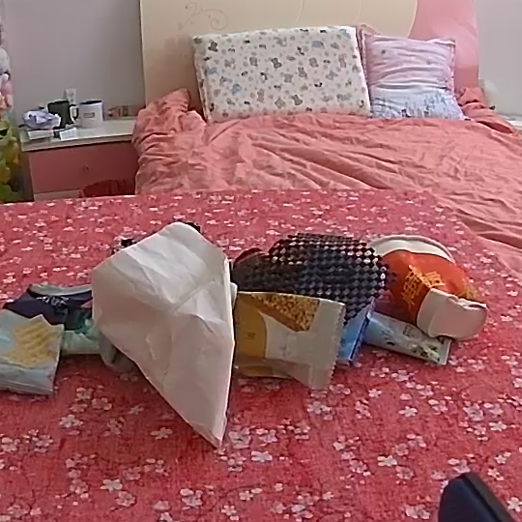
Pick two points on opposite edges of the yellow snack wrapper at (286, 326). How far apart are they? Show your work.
Actual span ≈ 5.2 cm
Endpoints: (278, 377), (292, 295)
Span in the image = √((292 − 278)² + (377 − 295)²) = 83 px
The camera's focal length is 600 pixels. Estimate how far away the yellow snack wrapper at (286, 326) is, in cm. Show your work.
Depth = focal length × actual span / span in the image = 600 × 5.2 / 83 = 37.6 cm
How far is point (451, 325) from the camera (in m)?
0.39
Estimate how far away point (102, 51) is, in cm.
228.2
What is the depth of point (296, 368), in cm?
36.0
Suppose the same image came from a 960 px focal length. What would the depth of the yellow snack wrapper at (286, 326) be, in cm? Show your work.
Depth = focal length × actual span / span in the image = 960 × 5.2 / 83 = 60.1 cm
